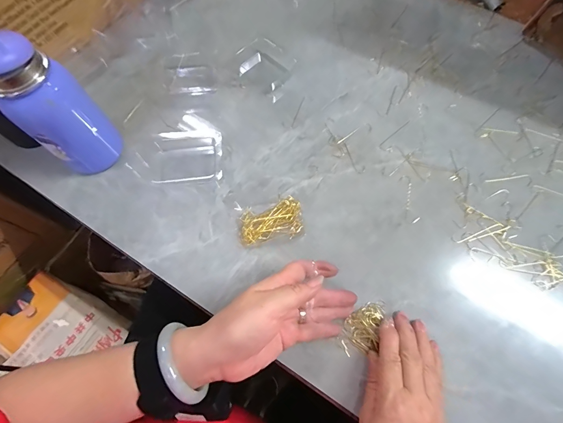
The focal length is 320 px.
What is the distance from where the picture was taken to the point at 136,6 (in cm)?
52.1

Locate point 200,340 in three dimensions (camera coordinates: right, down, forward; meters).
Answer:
(-0.063, 0.102, 0.248)

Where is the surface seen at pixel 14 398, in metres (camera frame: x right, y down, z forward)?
(-0.212, 0.149, 0.252)

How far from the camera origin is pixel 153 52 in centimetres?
49.8

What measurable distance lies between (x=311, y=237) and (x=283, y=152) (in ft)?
0.40

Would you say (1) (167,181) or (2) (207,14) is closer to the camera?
(1) (167,181)

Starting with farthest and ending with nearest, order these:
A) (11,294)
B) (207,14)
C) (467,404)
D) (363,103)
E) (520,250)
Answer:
(11,294), (207,14), (363,103), (520,250), (467,404)

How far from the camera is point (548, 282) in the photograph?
1.102 ft

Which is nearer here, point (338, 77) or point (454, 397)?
point (454, 397)

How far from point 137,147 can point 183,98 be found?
96mm

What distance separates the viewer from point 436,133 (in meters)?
0.42

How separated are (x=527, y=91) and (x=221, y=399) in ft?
1.80

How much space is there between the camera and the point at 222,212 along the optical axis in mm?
386

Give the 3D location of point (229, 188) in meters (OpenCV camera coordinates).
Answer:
(-0.064, -0.028, 0.399)

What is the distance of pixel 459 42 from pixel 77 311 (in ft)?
2.67

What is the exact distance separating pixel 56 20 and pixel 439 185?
1.871 ft

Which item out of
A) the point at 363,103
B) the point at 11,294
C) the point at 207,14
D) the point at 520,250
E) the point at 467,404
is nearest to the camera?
the point at 467,404

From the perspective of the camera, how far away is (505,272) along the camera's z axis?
34.3 cm

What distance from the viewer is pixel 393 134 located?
420 millimetres

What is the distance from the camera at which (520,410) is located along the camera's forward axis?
292 millimetres

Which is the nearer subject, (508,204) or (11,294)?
(508,204)

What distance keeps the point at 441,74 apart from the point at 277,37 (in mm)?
248

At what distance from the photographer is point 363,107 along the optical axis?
17.30 inches
